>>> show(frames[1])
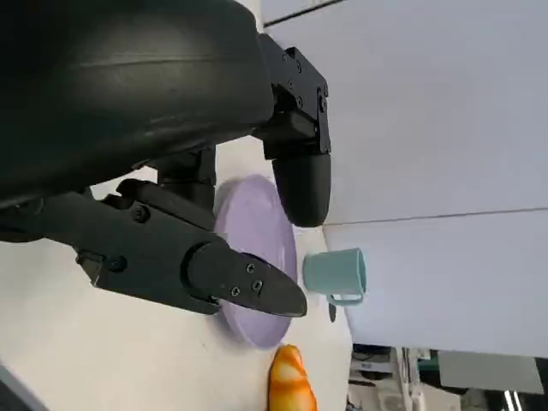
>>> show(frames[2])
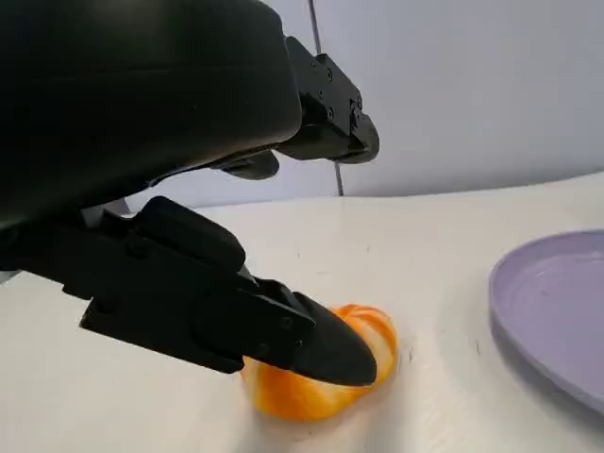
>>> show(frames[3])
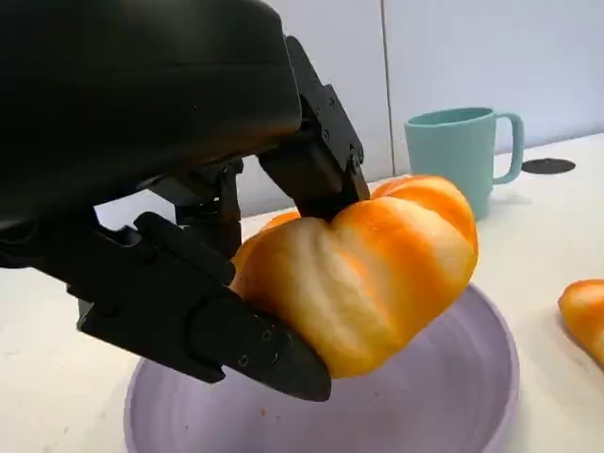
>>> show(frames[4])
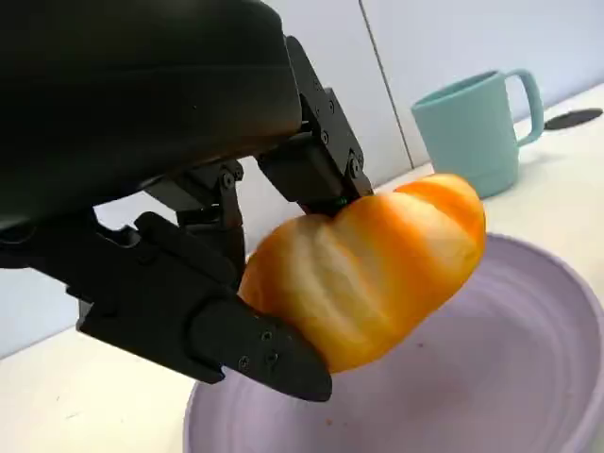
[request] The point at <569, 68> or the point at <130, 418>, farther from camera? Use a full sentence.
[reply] Of the point at <569, 68> and the point at <130, 418>, the one sitting further away is the point at <569, 68>.
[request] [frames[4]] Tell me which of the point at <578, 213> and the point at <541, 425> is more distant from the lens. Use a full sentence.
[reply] Given the point at <578, 213> and the point at <541, 425>, the farther one from the lens is the point at <578, 213>.
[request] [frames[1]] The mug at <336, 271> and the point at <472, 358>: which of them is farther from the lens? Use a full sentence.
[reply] From the camera's viewpoint, the farther of the mug at <336, 271> and the point at <472, 358> is the point at <472, 358>.
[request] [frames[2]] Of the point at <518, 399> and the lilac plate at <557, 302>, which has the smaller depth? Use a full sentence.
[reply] Checking the point at <518, 399> against the lilac plate at <557, 302>, the one with less depth is the point at <518, 399>.
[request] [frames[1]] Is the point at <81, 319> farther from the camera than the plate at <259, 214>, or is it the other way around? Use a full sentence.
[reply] Ranking the point at <81, 319> and the plate at <259, 214> by depth, the farther comes out as the plate at <259, 214>.
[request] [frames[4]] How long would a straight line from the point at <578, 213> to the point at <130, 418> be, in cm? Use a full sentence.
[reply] A string stretched from the point at <578, 213> to the point at <130, 418> would measure 35.7 centimeters.
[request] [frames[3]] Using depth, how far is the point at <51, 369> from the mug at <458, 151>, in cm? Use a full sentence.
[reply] The point at <51, 369> and the mug at <458, 151> sit about 37.3 centimeters from each other.
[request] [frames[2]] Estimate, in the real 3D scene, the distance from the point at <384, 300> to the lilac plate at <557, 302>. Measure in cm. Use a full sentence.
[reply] The segment joining the point at <384, 300> and the lilac plate at <557, 302> has a length of 13.7 centimeters.
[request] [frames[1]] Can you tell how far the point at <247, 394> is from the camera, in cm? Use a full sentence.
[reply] The estimated depth of the point at <247, 394> from the camera is 38.3 centimeters.
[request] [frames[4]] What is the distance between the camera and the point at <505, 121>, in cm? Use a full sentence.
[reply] The camera's distance to the point at <505, 121> comes out to 32.4 centimeters.
